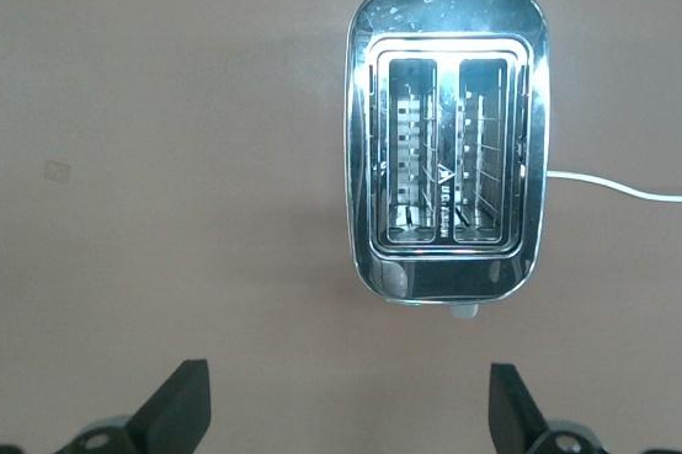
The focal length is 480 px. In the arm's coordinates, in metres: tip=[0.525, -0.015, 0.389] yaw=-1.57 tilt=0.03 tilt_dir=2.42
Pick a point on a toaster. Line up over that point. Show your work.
Toaster: at (446, 139)
Going straight down, the gripper lands at: (375, 239)
Error right in the image ≈ 0.055 m
Error up in the image ≈ 0.077 m
Image right, in the arm's axes = (cos(yaw), sin(yaw)) = (cos(-1.57), sin(-1.57)) = (0.001, -1.000)
Image up, in the arm's axes = (-sin(yaw), cos(yaw)) = (1.000, 0.001)
Move = error right * image right + error up * image up = 0.055 * (0.001, -1.000) + 0.077 * (1.000, 0.001) = (0.077, -0.055) m
Goal = tip + move = (0.525, -0.015) + (0.077, -0.055) = (0.602, -0.070) m
Distance to move = sqrt(0.077^2 + (-0.055)^2) = 0.095 m
Lined up already (within 0.02 m)? 0.095 >= 0.02, so no
